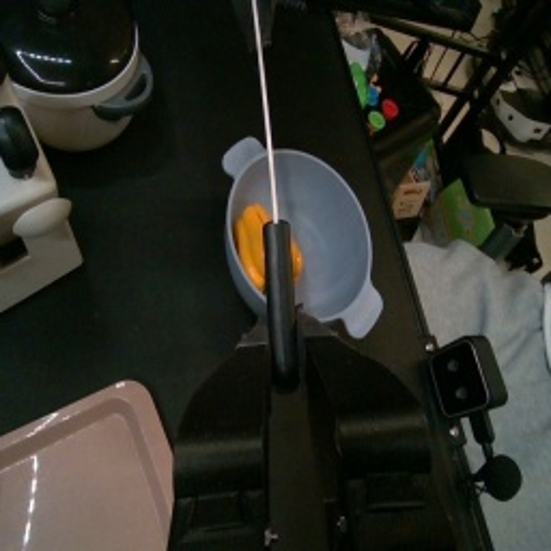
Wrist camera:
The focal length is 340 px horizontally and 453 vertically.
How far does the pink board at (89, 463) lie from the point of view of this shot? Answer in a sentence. Looking through the camera, the pink board at (89, 463) is about 0.208 metres away.
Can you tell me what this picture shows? A black robotic gripper holds a thin, knife-like tool with a black handle above a grey-blue bowl containing a yellow-orange pepper, on a dark table with a pink tray and a white pot nearby.
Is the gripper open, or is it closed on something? It is closed around a black handle.
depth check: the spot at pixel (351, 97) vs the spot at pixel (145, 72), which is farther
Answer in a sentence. Between the spot at pixel (351, 97) and the spot at pixel (145, 72), the object deeper in the scene is the spot at pixel (351, 97).
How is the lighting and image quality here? Fairly dim and slightly soft
